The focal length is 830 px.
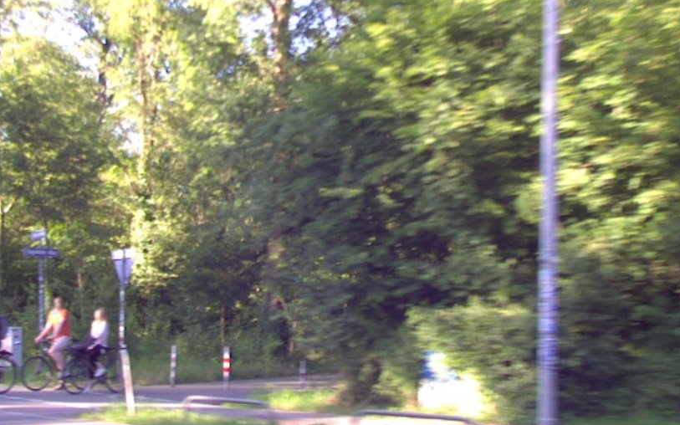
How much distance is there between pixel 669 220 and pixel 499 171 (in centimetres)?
251

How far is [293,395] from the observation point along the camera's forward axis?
1662cm

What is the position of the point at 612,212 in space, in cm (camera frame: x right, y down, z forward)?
(409, 4, 1306)

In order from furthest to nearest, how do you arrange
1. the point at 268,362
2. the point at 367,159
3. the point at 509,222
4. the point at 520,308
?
the point at 268,362 → the point at 367,159 → the point at 509,222 → the point at 520,308

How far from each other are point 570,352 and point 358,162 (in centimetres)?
590

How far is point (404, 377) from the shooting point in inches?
504

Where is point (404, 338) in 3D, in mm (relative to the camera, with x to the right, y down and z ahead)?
(1026, 1975, 13405)

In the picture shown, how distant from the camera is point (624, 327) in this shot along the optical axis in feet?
38.4

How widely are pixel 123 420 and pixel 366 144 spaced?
6.30 m

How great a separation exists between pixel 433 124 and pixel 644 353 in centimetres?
430

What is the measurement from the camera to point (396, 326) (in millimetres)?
13781

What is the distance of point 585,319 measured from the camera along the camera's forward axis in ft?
39.8

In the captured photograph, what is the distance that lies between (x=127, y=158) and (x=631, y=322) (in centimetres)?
2220

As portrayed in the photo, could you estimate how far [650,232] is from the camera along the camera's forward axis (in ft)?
40.7

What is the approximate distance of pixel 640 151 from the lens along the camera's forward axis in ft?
40.0

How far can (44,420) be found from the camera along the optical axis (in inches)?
416

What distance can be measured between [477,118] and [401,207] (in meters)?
2.55

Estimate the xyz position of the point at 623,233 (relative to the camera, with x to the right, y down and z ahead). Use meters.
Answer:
(4.03, 0.33, 12.35)

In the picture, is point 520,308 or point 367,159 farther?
point 367,159

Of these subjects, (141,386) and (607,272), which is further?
(141,386)

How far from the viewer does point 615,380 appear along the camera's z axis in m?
11.9

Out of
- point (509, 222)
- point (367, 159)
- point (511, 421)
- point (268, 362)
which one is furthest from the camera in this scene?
point (268, 362)

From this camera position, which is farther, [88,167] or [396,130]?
[88,167]
